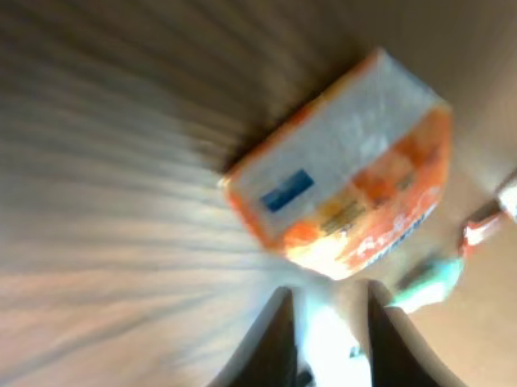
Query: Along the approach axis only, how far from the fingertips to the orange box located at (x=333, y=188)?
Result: Still 1.2 cm.
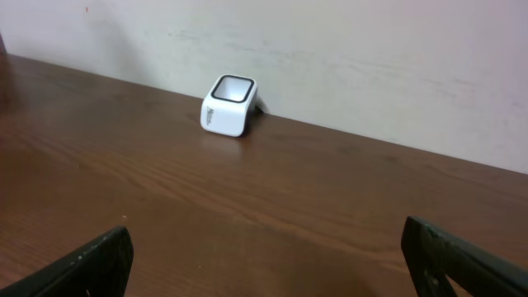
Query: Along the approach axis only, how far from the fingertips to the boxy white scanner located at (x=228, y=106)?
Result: Still 40.6 cm.
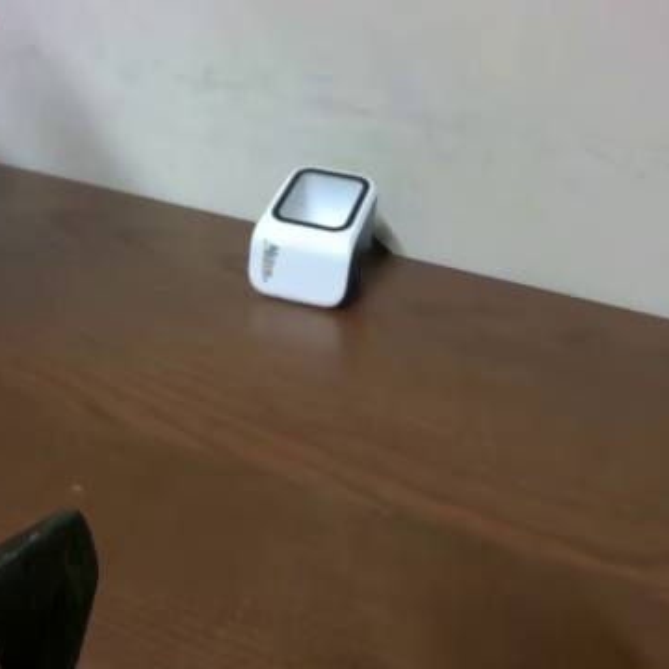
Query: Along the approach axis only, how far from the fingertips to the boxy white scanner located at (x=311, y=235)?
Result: Still 40.8 cm.
